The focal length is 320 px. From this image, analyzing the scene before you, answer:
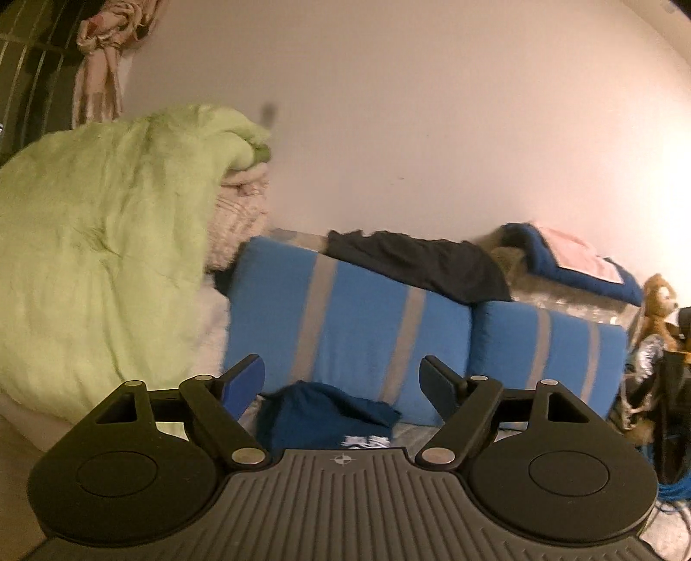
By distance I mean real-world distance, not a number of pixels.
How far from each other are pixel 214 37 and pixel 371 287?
1049mm

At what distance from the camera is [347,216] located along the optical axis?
3.227 ft

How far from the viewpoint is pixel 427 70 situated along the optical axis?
824 mm

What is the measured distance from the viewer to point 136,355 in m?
0.294

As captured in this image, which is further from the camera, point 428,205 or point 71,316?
point 428,205

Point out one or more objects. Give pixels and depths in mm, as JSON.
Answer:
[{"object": "dark blue T-shirt", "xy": [328, 414], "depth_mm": 614}, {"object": "blue striped cushions", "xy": [353, 319], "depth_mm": 666}, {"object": "black garment", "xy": [414, 263], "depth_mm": 738}, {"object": "green duvet", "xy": [99, 259], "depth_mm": 289}]

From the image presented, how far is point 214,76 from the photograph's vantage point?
0.866 m

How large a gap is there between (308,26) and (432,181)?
2.236 feet

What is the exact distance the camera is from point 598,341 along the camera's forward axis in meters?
0.700

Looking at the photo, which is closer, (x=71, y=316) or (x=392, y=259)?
(x=71, y=316)

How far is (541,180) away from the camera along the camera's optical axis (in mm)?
893

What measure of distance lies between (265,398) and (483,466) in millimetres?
668

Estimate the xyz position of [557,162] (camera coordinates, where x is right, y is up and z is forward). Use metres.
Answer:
(0.746, 0.435, 0.867)

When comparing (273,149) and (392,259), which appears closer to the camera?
(392,259)

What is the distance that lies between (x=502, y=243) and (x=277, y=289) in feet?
2.369

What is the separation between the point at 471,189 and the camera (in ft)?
3.045

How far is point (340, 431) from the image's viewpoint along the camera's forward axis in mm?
583

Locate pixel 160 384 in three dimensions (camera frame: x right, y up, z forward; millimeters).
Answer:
(-207, -110, 311)
